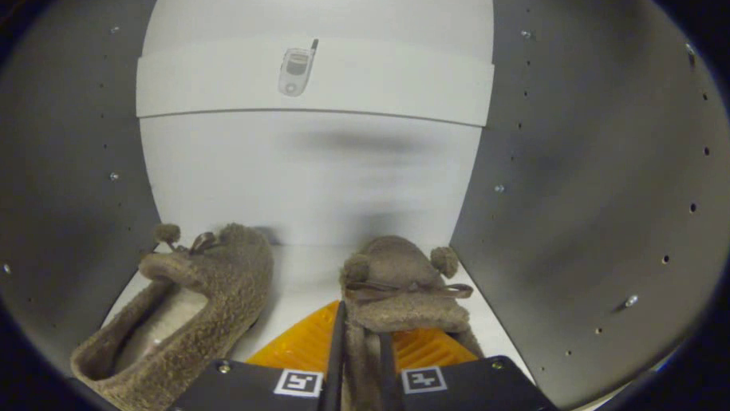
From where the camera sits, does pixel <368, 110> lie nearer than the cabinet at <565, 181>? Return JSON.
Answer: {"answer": false}
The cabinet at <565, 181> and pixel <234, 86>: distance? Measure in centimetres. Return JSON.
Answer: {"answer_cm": 25.3}
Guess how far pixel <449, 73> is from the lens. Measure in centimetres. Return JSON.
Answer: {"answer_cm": 18.8}
